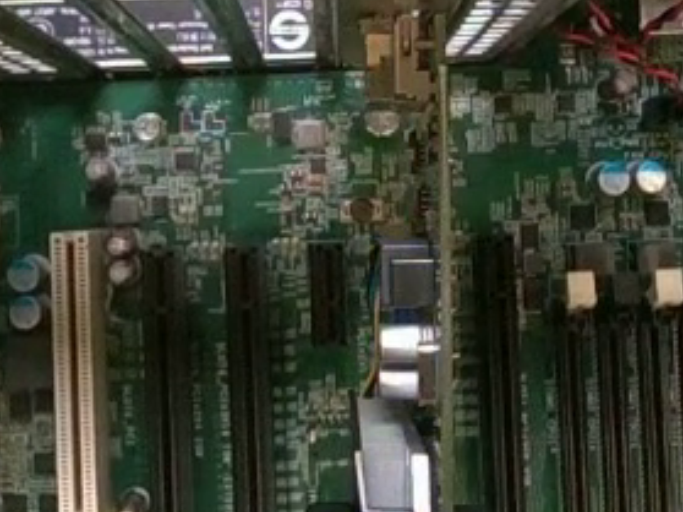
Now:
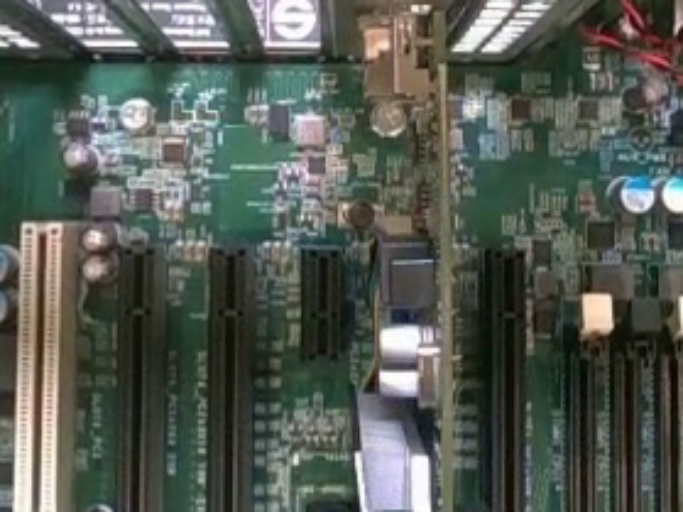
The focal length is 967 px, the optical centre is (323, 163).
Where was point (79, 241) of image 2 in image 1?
[103, 247]
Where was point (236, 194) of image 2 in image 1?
[245, 196]
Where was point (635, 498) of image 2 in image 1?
[624, 456]
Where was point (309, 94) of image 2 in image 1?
[308, 100]
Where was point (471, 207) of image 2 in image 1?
[461, 196]
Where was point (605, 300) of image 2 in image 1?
[589, 277]
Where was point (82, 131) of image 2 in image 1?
[99, 145]
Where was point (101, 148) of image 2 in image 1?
[118, 160]
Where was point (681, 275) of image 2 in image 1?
[658, 250]
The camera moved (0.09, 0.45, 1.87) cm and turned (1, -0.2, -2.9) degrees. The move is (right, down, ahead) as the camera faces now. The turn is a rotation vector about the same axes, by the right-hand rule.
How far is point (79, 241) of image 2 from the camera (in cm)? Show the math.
Match in image 1: (103, 247)
Lens distortion: small
With the camera's turn undone = (103, 247) rotated by (-1, 0.2, 2.9) degrees = (102, 253)
Shift in x = 102 - 79 = 23 px
Pixels from centre = 102 - 323 = -221 px
Depth = (focal length * move right - pixels from centre * move ahead) / shift = (967 * 0.09 - (-221) * 1.87) / 23 = (87.03 - (-413.27)) / 23 = 500.3 / 23 = 21.8 cm
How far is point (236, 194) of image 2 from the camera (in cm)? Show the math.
Match in image 1: (245, 196)
Lens distortion: small
With the camera's turn undone = (245, 196) rotated by (-1, 0.2, 2.9) degrees = (246, 209)
Shift in y = 209 - 194 = 15 px
Pixels from centre = 209 - 163 = 46 px
Depth = (focal length * move down - pixels from centre * move ahead) / shift = (967 * 0.45 - 46 * 1.87) / 15 = (435.15 - 86.02) / 15 = 349.13 / 15 = 23.3 cm
